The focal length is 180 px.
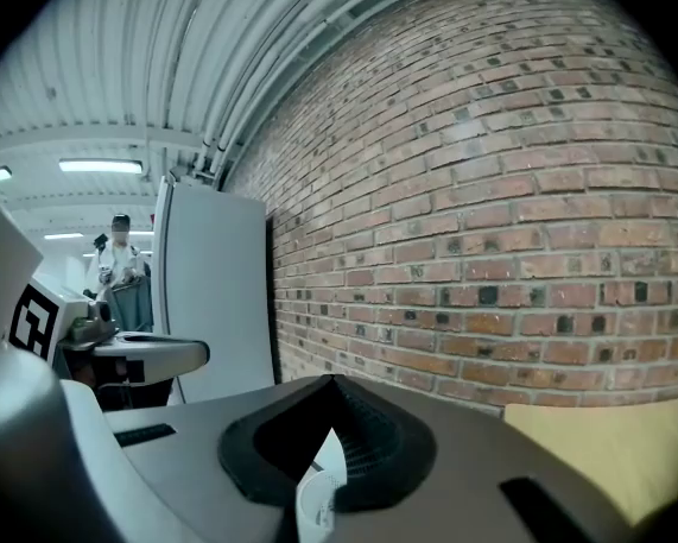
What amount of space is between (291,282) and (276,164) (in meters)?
0.785

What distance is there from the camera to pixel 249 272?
2.853ft

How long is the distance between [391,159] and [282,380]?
4.028ft

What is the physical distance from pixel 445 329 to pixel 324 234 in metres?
0.525

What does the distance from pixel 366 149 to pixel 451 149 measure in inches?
11.32

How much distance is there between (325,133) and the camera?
709 mm

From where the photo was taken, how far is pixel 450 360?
369 mm

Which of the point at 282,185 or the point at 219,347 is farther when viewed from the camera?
the point at 282,185

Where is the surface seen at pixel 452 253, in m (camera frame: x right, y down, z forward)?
(0.268, -0.045, 0.384)

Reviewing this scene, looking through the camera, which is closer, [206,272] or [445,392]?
[445,392]

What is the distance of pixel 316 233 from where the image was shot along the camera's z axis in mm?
734

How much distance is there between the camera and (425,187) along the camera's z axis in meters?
0.428

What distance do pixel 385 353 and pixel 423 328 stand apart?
146 millimetres

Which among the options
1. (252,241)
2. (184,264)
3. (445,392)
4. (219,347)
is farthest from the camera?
(252,241)

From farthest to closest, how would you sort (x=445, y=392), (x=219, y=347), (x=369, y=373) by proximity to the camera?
(x=219, y=347), (x=369, y=373), (x=445, y=392)

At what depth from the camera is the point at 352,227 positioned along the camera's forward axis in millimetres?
600

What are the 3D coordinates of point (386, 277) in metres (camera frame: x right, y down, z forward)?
(0.137, 0.016, 0.507)

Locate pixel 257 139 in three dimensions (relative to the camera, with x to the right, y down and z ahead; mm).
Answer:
(-745, -1237, 1389)

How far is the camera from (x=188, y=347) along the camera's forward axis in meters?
0.124

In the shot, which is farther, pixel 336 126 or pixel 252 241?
pixel 252 241

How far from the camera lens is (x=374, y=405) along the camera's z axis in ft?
0.216

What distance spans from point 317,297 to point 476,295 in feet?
1.810

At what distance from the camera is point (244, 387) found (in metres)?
0.768
